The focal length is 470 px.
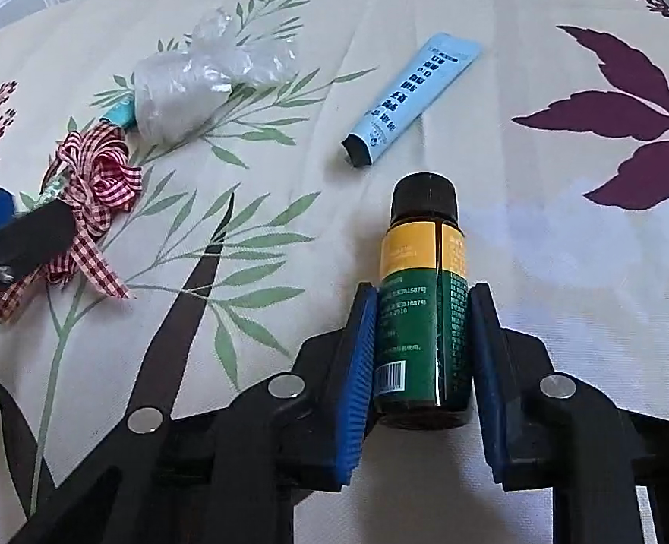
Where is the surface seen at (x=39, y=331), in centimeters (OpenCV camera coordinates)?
(-12.5, 3.1, 16.8)

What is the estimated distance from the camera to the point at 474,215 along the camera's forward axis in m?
0.149

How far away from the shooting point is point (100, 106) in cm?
24.7

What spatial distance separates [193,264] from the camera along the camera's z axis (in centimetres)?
16.7

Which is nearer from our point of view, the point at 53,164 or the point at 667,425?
the point at 667,425

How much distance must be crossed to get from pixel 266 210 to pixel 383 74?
87mm

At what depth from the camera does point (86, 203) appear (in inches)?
6.86

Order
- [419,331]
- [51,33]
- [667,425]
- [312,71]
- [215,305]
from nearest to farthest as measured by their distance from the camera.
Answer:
1. [667,425]
2. [419,331]
3. [215,305]
4. [312,71]
5. [51,33]

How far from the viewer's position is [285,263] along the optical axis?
0.519 feet

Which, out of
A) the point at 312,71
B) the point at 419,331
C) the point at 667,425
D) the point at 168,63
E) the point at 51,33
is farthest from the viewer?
the point at 51,33

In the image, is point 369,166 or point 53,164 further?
point 53,164

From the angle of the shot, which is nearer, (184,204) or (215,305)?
(215,305)

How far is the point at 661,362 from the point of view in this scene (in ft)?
0.354

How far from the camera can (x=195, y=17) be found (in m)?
0.284

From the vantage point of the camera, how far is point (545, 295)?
129mm

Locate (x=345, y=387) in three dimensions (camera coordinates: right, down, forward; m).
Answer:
(0.001, 0.022, 0.085)

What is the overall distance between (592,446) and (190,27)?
31.6 centimetres

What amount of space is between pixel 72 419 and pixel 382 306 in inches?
4.75

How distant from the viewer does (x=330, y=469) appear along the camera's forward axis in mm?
71

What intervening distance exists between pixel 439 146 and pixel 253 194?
0.242 ft

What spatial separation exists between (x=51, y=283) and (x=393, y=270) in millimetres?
153

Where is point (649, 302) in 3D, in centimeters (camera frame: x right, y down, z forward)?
(9.2, 1.3, 11.7)

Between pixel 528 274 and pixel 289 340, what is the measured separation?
7.5 cm
